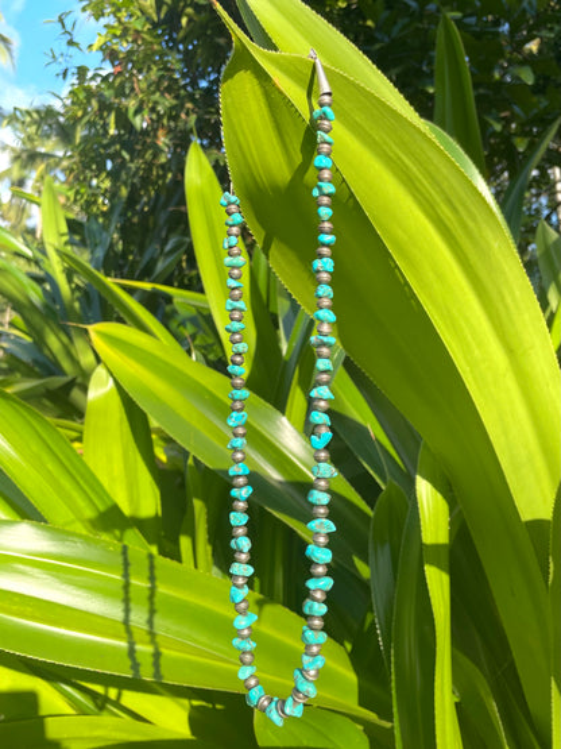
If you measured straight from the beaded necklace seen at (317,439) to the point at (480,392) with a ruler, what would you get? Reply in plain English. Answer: The vector from the beaded necklace seen at (317,439) to the point at (480,392) has a length of 63 mm.
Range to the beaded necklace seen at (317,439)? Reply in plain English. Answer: Relative to the camera, the beaded necklace seen at (317,439) sits at a depth of 353 mm.
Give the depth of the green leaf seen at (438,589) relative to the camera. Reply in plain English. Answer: The distance between the camera and the green leaf seen at (438,589) comes out to 380 mm.
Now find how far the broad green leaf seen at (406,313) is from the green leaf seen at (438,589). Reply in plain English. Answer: The green leaf seen at (438,589) and the broad green leaf seen at (406,313) sit about 114 mm from each other.
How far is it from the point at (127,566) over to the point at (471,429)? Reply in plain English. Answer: Straight-line distance, the point at (127,566) to the point at (471,429): 173 mm.
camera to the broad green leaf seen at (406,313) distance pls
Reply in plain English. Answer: From the viewpoint of this photo, the broad green leaf seen at (406,313) is 354 mm away.
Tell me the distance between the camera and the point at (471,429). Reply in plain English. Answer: The distance between the camera and the point at (471,429) comes out to 360 mm.
